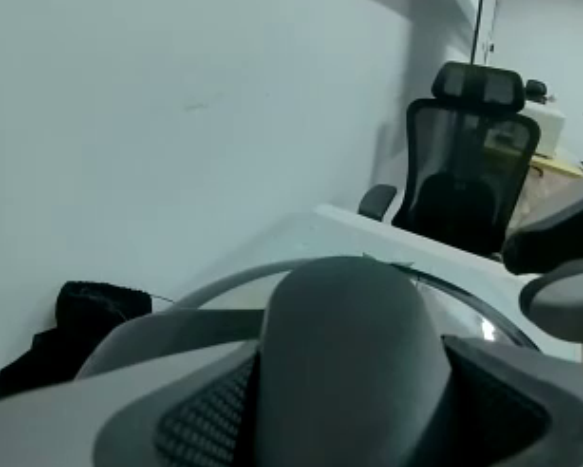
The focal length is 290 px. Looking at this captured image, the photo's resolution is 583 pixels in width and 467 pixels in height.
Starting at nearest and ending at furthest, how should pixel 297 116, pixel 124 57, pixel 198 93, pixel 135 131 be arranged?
1. pixel 124 57
2. pixel 135 131
3. pixel 198 93
4. pixel 297 116

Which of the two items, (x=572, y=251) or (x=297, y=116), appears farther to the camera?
(x=297, y=116)

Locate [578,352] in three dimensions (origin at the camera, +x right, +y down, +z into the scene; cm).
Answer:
(44.2, 21.0, 30.6)

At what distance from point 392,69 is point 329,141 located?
20.55 inches

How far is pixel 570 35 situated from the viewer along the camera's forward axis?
2304 millimetres

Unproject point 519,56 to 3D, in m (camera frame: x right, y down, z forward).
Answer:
(3.286, -2.630, 2.897)

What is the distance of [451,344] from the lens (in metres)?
0.094

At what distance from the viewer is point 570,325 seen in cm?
6.4

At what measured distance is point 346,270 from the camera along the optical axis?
4.52 inches

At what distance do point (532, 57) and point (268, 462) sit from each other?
5.128 m

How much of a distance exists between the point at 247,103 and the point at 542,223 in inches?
21.63

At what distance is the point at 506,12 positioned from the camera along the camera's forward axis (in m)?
2.776

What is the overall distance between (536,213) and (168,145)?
1.576 feet

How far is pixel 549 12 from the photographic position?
2.369m

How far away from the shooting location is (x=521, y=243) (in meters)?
0.098

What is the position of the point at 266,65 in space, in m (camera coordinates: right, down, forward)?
(-0.061, -0.341, 0.535)

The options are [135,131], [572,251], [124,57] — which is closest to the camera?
[572,251]

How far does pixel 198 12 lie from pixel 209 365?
50.3 centimetres

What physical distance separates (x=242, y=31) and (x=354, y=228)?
0.469 metres

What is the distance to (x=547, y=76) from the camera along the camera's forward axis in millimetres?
2737

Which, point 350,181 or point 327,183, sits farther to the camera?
point 350,181

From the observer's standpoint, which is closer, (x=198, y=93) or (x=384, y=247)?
(x=198, y=93)

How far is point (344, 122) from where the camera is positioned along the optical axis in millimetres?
853
